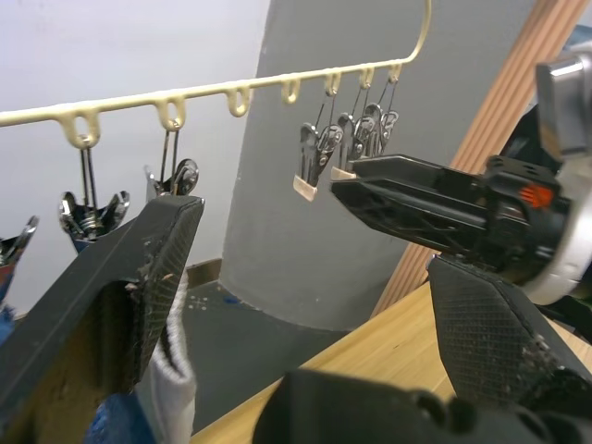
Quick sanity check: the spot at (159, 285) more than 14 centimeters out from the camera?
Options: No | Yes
No
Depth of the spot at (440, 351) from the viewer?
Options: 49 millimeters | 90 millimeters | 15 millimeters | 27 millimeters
90 millimeters
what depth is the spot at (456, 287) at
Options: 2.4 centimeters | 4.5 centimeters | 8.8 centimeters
8.8 centimeters
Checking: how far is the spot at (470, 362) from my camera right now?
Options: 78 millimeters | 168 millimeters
78 millimeters
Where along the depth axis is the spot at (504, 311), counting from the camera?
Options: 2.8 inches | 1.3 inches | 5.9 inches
2.8 inches
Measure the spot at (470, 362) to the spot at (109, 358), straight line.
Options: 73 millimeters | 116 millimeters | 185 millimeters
73 millimeters
